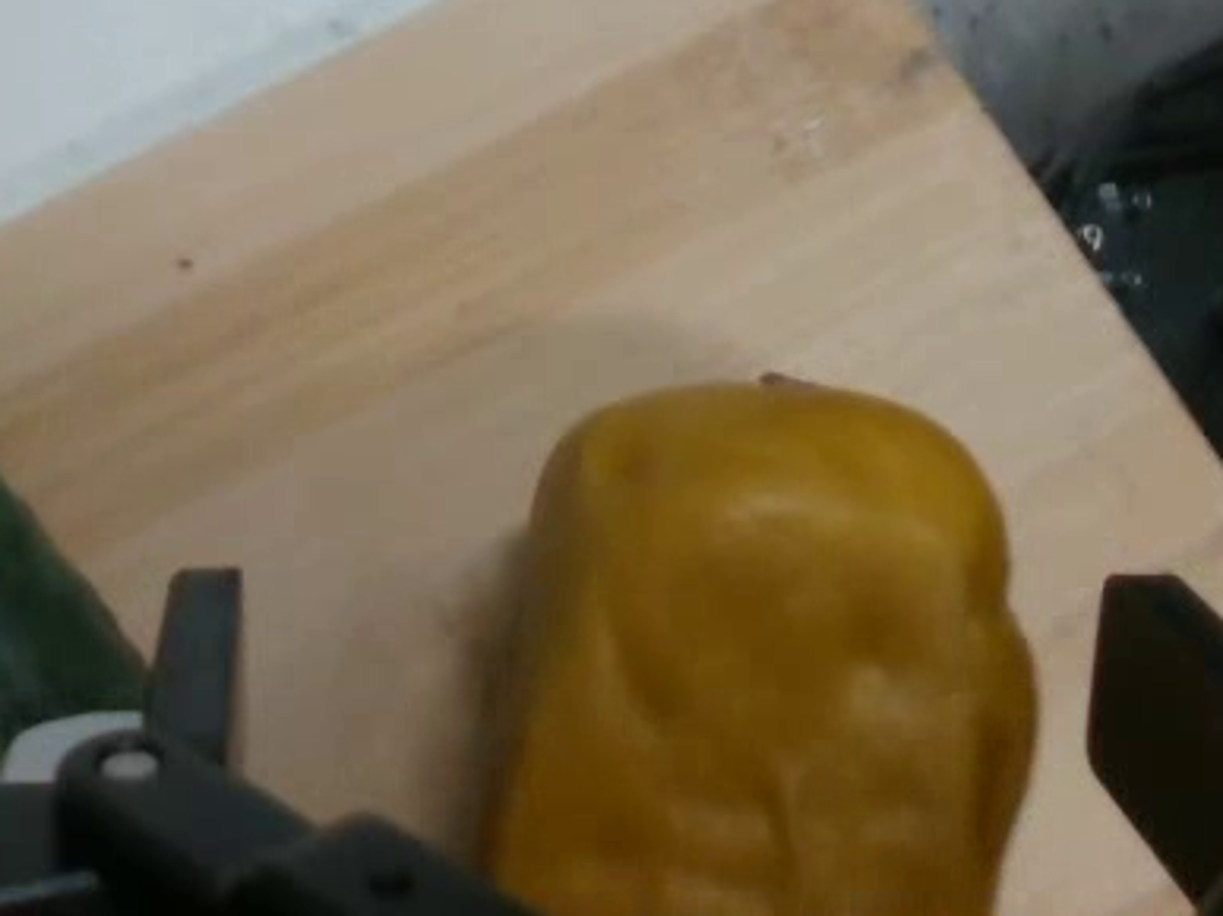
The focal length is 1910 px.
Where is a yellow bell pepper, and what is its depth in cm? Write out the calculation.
Pixel: (775, 664)
Opposite edges: (517, 667), (1025, 644)
Size in the image = √((1025 - 517)² + (667 - 644)²) = 509 px
Physical size ≈ 5.2 cm
Depth = focal length · physical size / size in the image = 1910 · 5.2 / 509 = 19.5 cm
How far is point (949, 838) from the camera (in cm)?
18.9
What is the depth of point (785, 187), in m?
0.255
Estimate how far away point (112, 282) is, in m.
0.252
